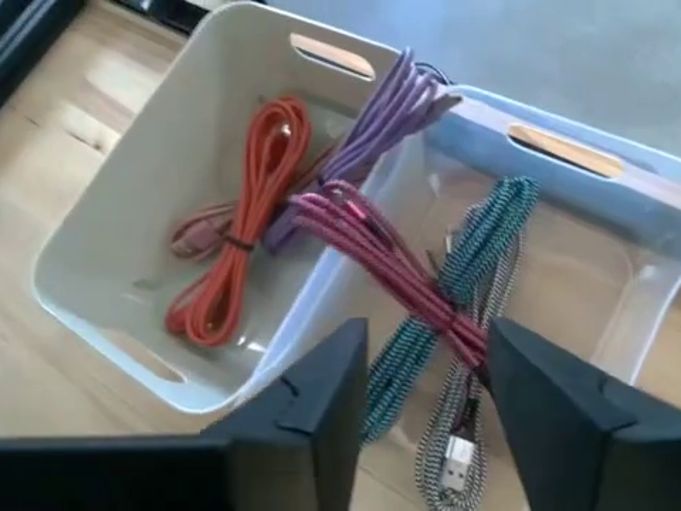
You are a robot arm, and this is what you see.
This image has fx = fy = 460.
Which way is the plug seen at (461, 447) from the fingertips, left or right, and how far?
Answer:
right 0.9 inches
Quick check: fingertips to the plug seen at (461, 447), along the approach axis, how far?
Answer:
approximately 3.0 inches
